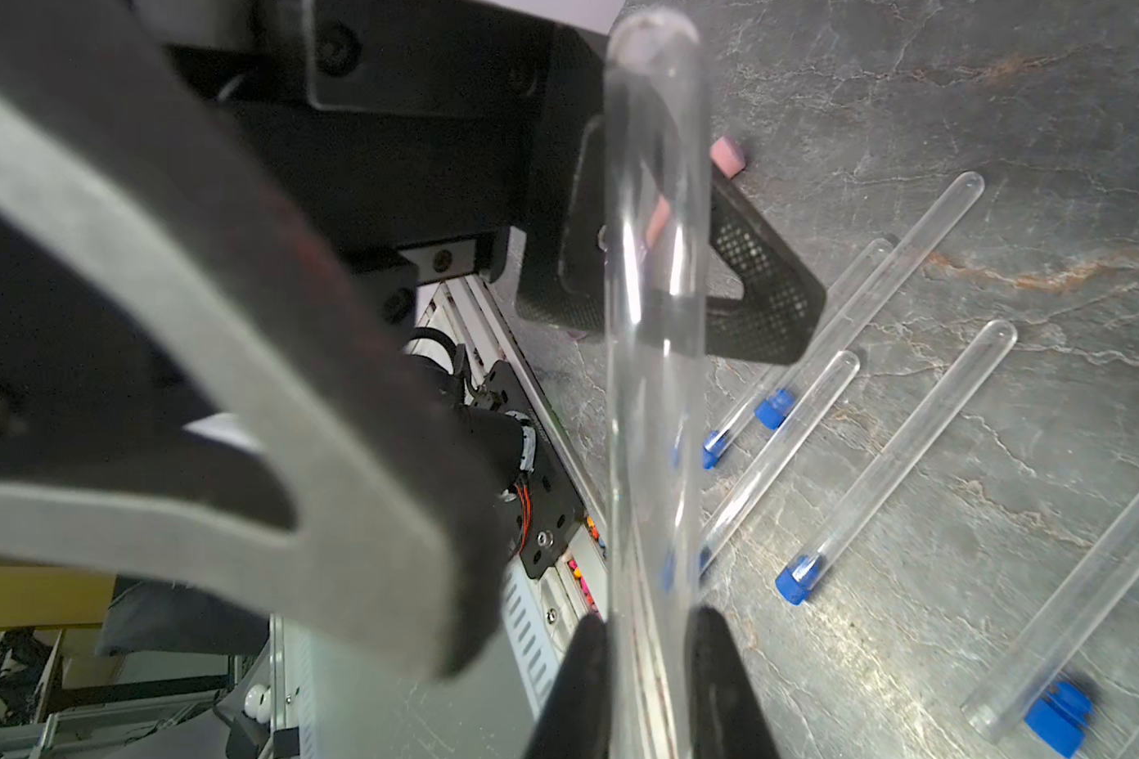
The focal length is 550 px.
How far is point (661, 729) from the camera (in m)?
0.09
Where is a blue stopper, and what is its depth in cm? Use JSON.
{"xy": [1060, 713], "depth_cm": 19.8}
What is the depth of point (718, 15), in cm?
45.7
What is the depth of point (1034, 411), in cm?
23.5
